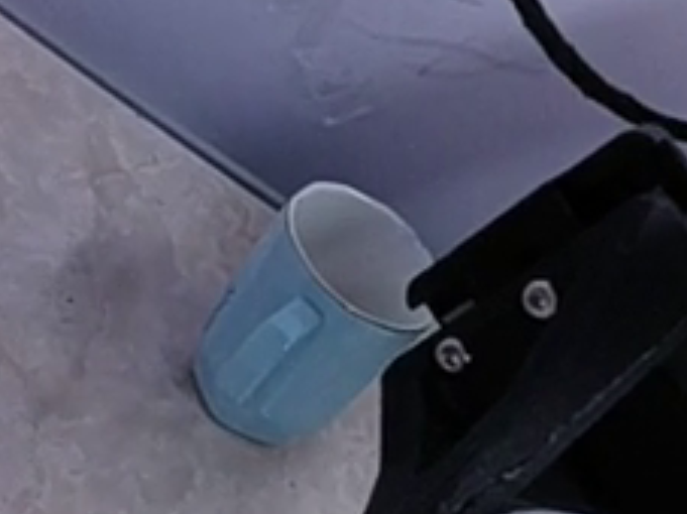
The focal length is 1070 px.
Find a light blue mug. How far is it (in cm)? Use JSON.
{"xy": [310, 322], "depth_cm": 43.0}
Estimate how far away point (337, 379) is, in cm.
45.6
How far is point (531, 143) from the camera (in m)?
0.709
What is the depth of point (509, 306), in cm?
18.3
